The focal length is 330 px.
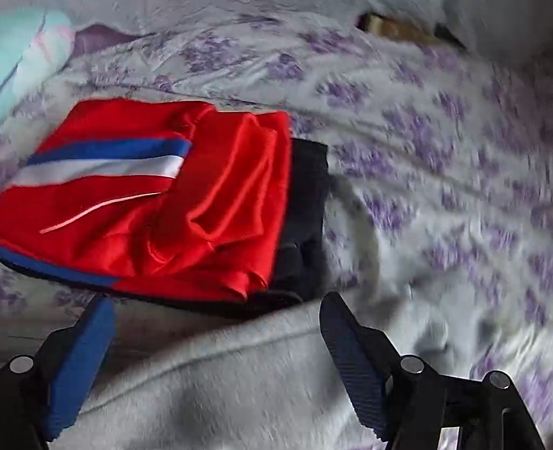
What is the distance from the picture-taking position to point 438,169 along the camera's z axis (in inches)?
13.49

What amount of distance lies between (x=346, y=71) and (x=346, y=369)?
359mm

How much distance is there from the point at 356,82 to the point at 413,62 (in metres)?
0.104

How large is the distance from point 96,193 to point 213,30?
0.993ft

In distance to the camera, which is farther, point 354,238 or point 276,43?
point 276,43

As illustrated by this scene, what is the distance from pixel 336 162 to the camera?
34.2 cm

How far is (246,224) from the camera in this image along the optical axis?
7.79 inches

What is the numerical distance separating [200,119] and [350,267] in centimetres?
16.6

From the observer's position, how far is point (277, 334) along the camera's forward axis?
0.179 metres

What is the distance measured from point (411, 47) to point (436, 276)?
0.999ft

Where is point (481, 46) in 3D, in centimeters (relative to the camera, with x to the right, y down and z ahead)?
(32.9, -26.0, 38.6)

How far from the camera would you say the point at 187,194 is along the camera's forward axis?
0.204 meters

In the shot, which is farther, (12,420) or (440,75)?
(440,75)

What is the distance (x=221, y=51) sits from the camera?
14.74 inches

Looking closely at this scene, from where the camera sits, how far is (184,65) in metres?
0.379

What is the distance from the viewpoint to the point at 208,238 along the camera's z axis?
18.7 cm

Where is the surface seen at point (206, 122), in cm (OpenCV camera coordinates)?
(-5.1, -7.7, 23.8)

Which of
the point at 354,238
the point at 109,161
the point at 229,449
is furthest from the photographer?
the point at 354,238

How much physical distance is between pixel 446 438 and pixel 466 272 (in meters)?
0.152

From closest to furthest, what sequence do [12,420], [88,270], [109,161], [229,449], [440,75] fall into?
[12,420]
[229,449]
[88,270]
[109,161]
[440,75]

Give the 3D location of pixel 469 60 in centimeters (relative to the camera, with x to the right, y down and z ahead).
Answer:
(29.6, -23.1, 38.8)

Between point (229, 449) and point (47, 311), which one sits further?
point (47, 311)

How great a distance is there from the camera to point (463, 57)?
1.271 feet
